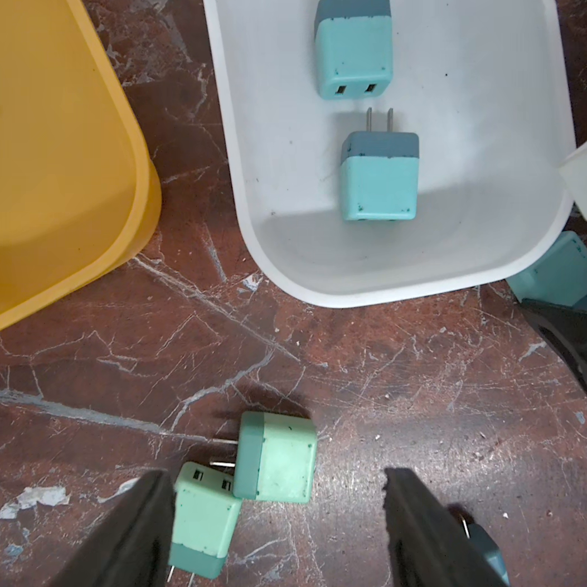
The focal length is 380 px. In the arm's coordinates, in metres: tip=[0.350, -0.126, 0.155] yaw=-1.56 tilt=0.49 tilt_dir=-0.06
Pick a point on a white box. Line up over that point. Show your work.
White box: pixel (380, 298)
Going straight down, the gripper lands at: (269, 365)
Error right in the picture ≈ 0.051 m
Error up in the picture ≈ 0.042 m
Picture right, in the arm's axes = (cos(yaw), sin(yaw)) = (cos(-1.56), sin(-1.56)) = (0.011, -1.000)
Picture up, in the arm's axes = (-sin(yaw), cos(yaw)) = (1.000, 0.011)
Move = error right × picture right + error up × picture up = 0.051 × (0.011, -1.000) + 0.042 × (1.000, 0.011) = (0.043, -0.051) m
New position = tip + move = (0.350, -0.126) + (0.043, -0.051) = (0.393, -0.177) m
Length of the move = √(0.043² + (-0.051)²) = 0.067 m
Lined up to begin with (within 0.02 m)? 0.067 ≥ 0.02, so no
